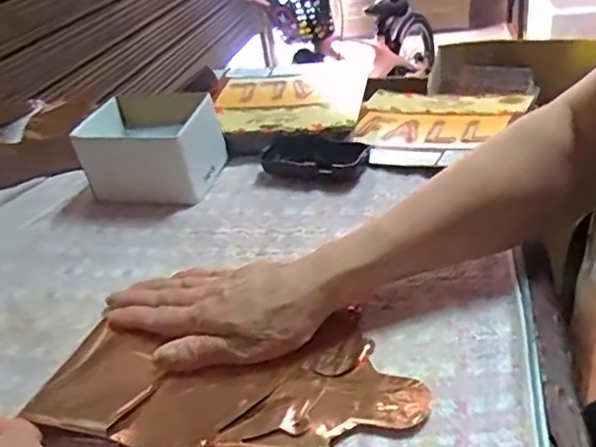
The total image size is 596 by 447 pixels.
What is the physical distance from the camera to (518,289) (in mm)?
395

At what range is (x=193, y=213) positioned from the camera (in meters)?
0.564

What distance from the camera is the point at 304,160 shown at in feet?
1.921

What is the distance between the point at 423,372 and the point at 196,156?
321 millimetres

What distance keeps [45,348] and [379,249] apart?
0.263m

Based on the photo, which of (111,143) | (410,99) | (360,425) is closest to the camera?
(360,425)

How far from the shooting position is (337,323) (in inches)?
16.72

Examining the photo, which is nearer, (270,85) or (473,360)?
(473,360)

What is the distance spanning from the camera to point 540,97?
4.271 feet

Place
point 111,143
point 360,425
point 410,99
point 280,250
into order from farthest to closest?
point 410,99
point 111,143
point 280,250
point 360,425

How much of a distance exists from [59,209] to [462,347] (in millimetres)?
433

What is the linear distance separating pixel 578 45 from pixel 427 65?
88.8 cm

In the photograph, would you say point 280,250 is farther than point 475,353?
Yes

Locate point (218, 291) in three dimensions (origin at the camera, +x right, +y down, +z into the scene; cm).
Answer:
(-5.6, 4.8, 41.6)

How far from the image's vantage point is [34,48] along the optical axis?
121.7 centimetres

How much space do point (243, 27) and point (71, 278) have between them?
5.850 ft

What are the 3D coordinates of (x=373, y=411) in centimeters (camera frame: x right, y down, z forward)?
(4.6, 11.3, 34.5)

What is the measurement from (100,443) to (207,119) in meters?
0.329

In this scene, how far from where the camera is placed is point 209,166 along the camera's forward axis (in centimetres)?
60.1

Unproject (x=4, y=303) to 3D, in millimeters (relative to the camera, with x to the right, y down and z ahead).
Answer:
(-243, 66, 502)

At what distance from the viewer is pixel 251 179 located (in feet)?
1.996

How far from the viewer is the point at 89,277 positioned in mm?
507

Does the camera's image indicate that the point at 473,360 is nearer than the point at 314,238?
Yes
